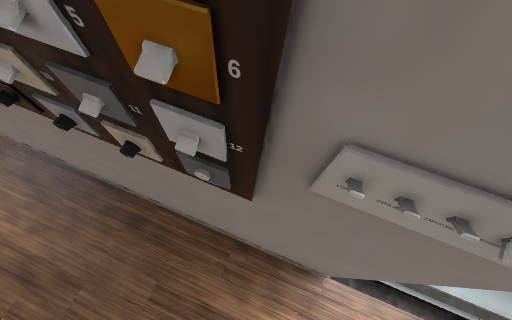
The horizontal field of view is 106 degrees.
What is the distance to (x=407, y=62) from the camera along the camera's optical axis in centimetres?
13.8

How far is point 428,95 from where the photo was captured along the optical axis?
15.0cm

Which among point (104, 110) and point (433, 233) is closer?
point (433, 233)

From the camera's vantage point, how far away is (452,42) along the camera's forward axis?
4.75 inches

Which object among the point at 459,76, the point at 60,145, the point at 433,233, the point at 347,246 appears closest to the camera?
the point at 459,76

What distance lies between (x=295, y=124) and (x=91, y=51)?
260mm

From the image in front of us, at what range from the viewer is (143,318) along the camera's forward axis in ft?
3.443

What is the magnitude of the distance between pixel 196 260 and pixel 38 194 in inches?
46.98

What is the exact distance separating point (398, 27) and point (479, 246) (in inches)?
13.40

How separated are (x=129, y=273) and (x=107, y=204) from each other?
1.614 ft

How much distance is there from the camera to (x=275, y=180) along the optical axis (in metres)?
0.371

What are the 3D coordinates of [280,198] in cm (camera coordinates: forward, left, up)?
(43.7, -5.6, -8.7)

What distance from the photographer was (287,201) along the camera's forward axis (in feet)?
1.429

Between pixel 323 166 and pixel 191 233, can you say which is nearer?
pixel 323 166

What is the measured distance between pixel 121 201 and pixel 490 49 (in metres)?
1.673

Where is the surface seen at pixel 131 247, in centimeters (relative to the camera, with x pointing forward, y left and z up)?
(121.1, 78.2, -55.0)

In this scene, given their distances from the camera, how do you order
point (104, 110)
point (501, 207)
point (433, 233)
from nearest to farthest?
1. point (501, 207)
2. point (433, 233)
3. point (104, 110)

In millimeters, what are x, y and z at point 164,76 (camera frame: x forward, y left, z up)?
(173, 82, 75)

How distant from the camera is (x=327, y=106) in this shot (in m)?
0.193

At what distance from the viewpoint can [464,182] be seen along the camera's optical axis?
0.676 feet

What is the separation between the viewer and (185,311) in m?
1.078

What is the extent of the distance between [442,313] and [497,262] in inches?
55.28

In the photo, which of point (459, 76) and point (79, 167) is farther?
point (79, 167)
